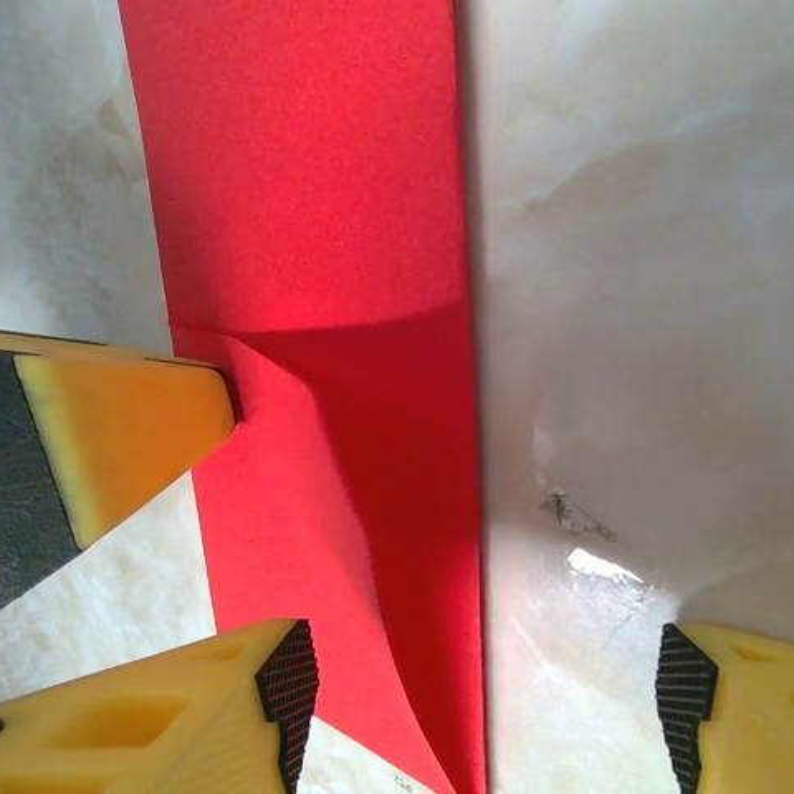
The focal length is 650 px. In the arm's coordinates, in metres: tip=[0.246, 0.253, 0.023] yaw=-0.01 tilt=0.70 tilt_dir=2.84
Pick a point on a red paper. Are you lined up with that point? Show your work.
Red paper: pixel (300, 123)
Going straight down, the gripper lands at: (548, 604)
Error right in the image ≈ -0.053 m
Error up in the image ≈ 0.076 m
Image right, in the arm's axes = (cos(yaw), sin(yaw)) = (cos(-0.01), sin(-0.01)) = (1.000, -0.010)
Image up, in the arm's axes = (-sin(yaw), cos(yaw)) = (0.010, 1.000)
Move = error right × image right + error up × image up = -0.053 × (1.000, -0.010) + 0.076 × (0.010, 1.000) = (-0.052, 0.077) m
Goal = tip + move = (0.246, 0.253) + (-0.052, 0.077) = (0.194, 0.330) m
Length of the move = √((-0.052)² + 0.077²) = 0.093 m
Lined up (within 0.02 m)? 0.093 ≥ 0.02, so no
